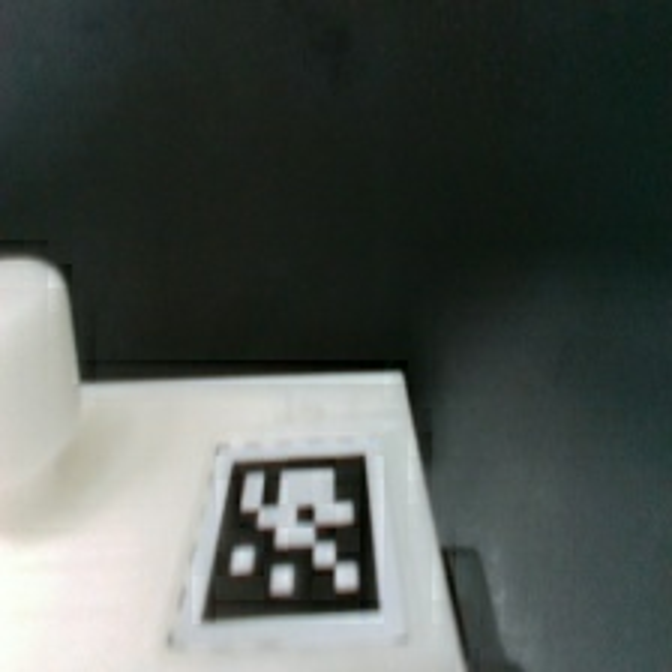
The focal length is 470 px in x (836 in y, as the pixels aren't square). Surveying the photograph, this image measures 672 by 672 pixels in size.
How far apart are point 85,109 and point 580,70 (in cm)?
9.4

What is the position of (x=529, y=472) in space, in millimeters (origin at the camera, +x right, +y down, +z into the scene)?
(41, 17, 104)

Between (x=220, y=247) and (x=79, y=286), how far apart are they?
0.100 feet

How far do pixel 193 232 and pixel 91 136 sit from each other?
0.021 m

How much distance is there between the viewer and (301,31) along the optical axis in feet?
0.288

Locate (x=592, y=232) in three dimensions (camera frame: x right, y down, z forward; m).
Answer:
(0.051, -0.011, 0.096)

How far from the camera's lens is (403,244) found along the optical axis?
95mm

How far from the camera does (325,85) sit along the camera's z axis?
0.090 metres

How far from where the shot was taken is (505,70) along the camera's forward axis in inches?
3.55

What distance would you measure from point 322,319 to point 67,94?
0.178 ft

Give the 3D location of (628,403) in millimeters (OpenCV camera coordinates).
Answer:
(61, 9, 102)

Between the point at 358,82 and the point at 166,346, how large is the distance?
5.0 cm

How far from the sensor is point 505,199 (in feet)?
0.310

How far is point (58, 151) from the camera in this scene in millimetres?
92

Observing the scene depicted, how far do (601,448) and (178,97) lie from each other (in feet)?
0.316

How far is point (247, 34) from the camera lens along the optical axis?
0.088 m

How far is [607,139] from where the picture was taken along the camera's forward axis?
93 mm

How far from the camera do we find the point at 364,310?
0.098m
